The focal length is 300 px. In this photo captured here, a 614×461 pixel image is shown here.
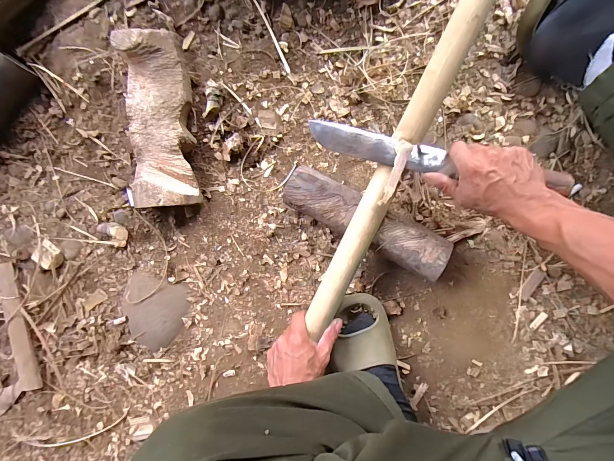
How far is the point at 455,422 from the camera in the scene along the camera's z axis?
50.1 centimetres

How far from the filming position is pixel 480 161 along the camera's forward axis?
36.3cm

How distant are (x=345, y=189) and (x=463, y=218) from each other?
19.5cm

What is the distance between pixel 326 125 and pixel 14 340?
702 millimetres

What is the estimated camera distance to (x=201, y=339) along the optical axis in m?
0.552

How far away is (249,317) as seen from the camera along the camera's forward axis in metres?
0.548

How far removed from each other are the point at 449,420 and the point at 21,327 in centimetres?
79.4

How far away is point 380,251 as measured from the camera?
1.514 feet

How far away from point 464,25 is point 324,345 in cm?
47.5

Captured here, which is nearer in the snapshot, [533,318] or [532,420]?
[532,420]

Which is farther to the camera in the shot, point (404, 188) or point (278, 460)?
point (404, 188)

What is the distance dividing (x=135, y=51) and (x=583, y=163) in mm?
738

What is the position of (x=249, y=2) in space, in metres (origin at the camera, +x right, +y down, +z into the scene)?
(-0.100, -0.396, 0.521)

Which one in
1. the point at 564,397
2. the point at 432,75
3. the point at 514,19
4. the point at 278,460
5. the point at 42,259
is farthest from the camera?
the point at 42,259

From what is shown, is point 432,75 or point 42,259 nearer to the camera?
point 432,75

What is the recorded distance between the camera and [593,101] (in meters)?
0.407

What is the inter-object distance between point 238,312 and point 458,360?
1.280ft

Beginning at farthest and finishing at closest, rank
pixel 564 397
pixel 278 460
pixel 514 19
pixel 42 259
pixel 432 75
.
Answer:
pixel 42 259 > pixel 514 19 > pixel 432 75 > pixel 564 397 > pixel 278 460

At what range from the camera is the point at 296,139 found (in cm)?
53.5

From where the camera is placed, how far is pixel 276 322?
0.543 m

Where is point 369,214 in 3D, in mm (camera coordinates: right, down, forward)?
(90, -22, 429)

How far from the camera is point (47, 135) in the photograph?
0.572 metres

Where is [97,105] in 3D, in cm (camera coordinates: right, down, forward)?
(-39.4, -23.6, 56.4)
